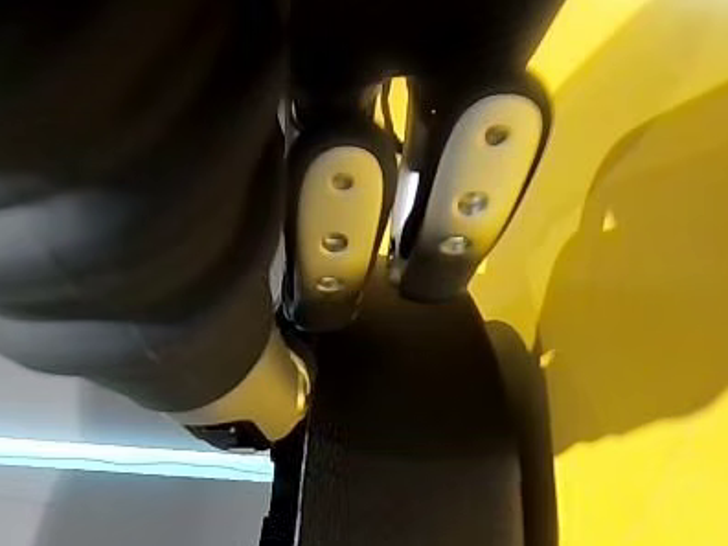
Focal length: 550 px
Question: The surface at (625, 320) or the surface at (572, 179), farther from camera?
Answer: The surface at (572, 179)

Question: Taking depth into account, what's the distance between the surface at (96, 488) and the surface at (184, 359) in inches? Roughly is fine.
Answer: 28 inches

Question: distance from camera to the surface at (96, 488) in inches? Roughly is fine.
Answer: 25 inches

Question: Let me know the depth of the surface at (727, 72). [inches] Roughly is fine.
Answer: 6 inches

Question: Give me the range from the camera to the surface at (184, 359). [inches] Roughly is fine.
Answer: 3 inches

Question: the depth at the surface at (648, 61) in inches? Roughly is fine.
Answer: 7 inches

